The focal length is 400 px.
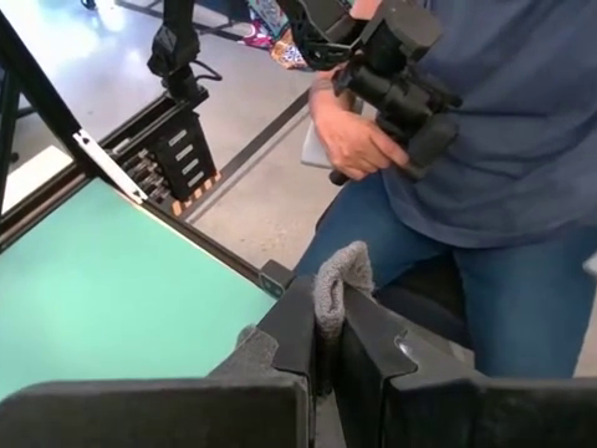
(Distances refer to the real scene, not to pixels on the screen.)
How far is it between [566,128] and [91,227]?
0.74 meters

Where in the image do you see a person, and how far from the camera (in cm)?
[504, 125], 53.1 cm

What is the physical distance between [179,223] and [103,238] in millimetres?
135

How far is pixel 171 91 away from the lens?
821 millimetres

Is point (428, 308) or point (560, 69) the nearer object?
point (560, 69)

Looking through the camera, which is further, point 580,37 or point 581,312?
point 581,312

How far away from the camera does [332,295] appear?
0.09 meters

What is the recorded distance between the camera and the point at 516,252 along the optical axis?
68.0 centimetres

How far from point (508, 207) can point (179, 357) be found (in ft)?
1.75

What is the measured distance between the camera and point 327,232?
31.96 inches

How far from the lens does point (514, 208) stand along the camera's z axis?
629mm

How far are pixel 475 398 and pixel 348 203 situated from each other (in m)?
0.79

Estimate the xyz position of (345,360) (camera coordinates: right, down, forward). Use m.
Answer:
(0.009, 0.028, 0.082)

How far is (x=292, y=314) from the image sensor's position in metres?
0.08

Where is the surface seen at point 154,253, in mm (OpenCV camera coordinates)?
(-235, 48, 646)

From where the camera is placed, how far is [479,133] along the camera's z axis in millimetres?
546

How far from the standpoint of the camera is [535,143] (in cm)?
53.6

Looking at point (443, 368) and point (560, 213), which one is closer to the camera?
point (443, 368)
